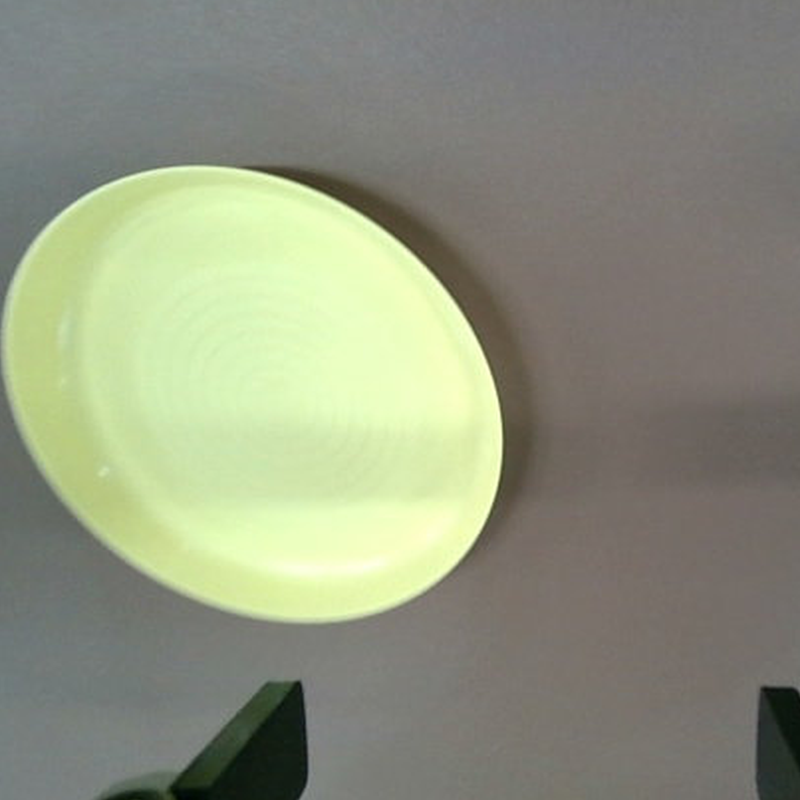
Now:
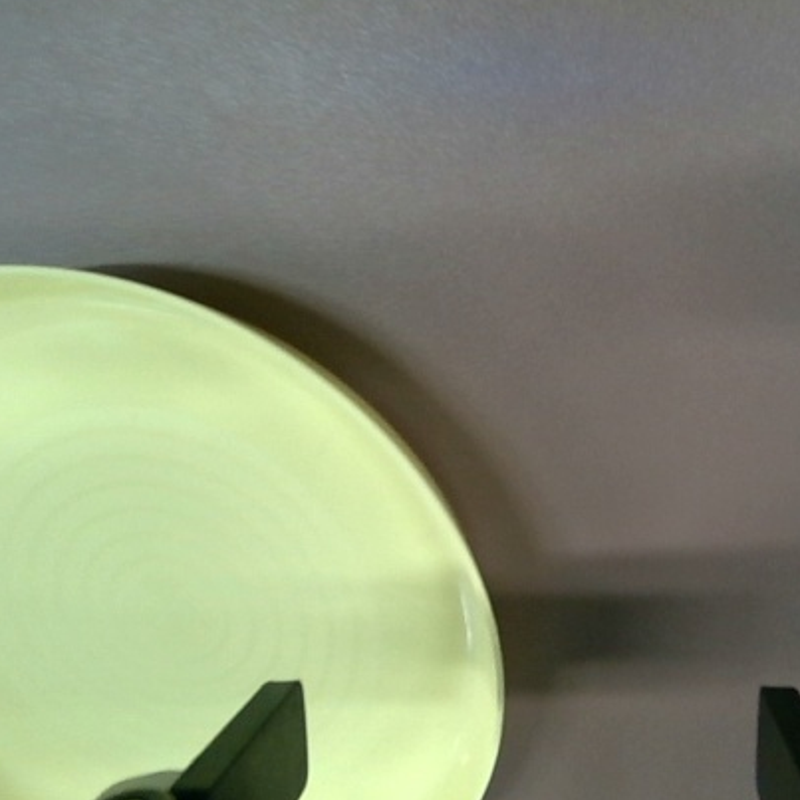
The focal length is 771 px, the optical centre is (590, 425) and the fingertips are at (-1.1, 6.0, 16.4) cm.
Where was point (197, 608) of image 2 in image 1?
[298, 404]
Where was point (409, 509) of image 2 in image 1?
[456, 358]
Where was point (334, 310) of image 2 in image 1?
[408, 203]
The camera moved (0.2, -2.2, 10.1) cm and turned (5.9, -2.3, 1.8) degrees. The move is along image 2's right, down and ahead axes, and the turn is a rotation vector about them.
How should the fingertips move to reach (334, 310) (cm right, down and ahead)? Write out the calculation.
Same point in image 1: (408, 203)
Lens distortion: small
Corrected for the turn = (408, 203) rotated by (-5.9, 2.3, -1.8) degrees = (439, 293)
Shift in x = 439 - 334 = 105 px
Pixels from centre = 439 - 590 = -151 px
Depth = (focal length · move right - pixels from centre · move ahead) / shift = (771 · 0.2 - (-151) · 10.1) / 105 = (154.2 - (-1525.1)) / 105 = 1679.3 / 105 = 16.0 cm
Right of the camera = (x - centre x) · depth / focal length = (334 - 590) · 16.0 / 771 = -5.3 cm
Down from the camera = (y - centre y) · depth / focal length = (310 - 425) · 16.0 / 771 = -2.4 cm
From the fingertips = (right, down, depth) - fingertips = (-5.3, -2.4, 16.0) - (-1.1, 6.0, 16.4) = (-4.2, -8.4, -0.4) cm
Would closing now pinch that exact spot? no
